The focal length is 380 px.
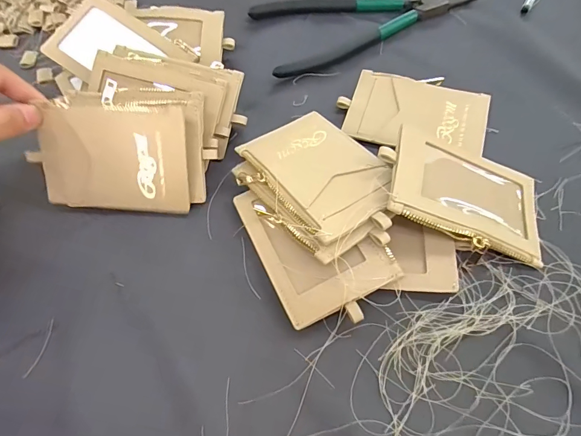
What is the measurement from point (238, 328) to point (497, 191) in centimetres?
20.1

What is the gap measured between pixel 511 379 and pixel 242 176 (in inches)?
8.34

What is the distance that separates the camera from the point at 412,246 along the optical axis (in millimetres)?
248

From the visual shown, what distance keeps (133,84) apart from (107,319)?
177 mm

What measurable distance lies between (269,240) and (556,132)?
0.246 m

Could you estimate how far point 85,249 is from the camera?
27.3 cm

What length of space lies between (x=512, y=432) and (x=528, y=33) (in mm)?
356

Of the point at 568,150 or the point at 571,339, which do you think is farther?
the point at 568,150

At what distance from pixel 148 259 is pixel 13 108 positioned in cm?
13.1

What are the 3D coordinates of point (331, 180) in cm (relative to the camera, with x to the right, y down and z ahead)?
(2.7, -2.5, 25.3)

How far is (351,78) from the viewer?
34.9 cm

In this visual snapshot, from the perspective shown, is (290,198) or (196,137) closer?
(290,198)

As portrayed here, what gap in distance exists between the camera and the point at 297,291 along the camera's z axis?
0.231m

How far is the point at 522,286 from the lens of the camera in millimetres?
235

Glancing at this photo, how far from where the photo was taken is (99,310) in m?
0.244

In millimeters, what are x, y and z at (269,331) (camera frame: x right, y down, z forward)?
(-13, 71, 231)

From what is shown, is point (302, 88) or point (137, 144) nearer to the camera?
point (137, 144)

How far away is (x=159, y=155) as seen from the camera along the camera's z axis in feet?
0.875

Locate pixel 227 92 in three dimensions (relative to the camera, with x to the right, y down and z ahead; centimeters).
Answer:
(-5.0, -9.9, 30.3)

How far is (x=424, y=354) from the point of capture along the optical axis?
217 mm

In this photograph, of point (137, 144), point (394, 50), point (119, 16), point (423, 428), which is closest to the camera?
point (423, 428)

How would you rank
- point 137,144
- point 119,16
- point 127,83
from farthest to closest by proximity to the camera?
point 119,16 → point 127,83 → point 137,144

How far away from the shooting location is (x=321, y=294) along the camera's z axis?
226mm
